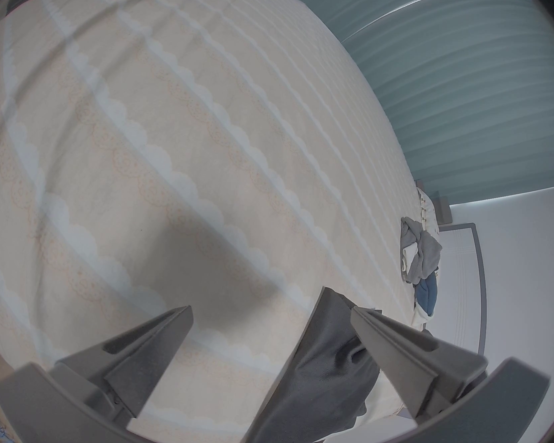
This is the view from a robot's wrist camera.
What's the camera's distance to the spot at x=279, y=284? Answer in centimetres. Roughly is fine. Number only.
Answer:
16
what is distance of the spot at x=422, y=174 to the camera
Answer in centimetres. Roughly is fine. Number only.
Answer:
130
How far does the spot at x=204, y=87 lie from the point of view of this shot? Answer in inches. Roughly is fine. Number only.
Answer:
5
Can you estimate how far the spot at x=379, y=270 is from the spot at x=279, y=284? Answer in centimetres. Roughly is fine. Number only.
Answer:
28
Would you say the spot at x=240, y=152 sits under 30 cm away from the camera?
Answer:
yes
